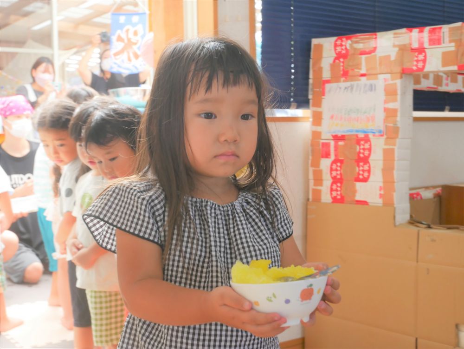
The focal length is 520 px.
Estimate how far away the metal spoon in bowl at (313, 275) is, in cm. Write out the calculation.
Opposite edges: (278, 281), (340, 266)
Actual size ~ 10.7 cm
Size in pixels = sqrt((340 - 278)**2 + (281 - 266)**2) = 64 px
Depth = focal length * actual size / size in pixels = 520 * 10.7 / 64 = 86.9 cm
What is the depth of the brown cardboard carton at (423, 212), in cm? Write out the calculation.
Opposite edges: (410, 210), (440, 210)
Actual size ~ 15.2 cm
Size in pixels = 440 - 410 = 30 px
Depth = focal length * actual size / size in pixels = 520 * 15.2 / 30 = 263.5 cm
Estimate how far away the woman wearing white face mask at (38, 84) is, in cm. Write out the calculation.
Opposite edges: (52, 62), (27, 100)
Actual size ~ 20.8 cm
Size in pixels = sqrt((52 - 27)**2 + (100 - 62)**2) = 45 px
Depth = focal length * actual size / size in pixels = 520 * 20.8 / 45 = 240.4 cm
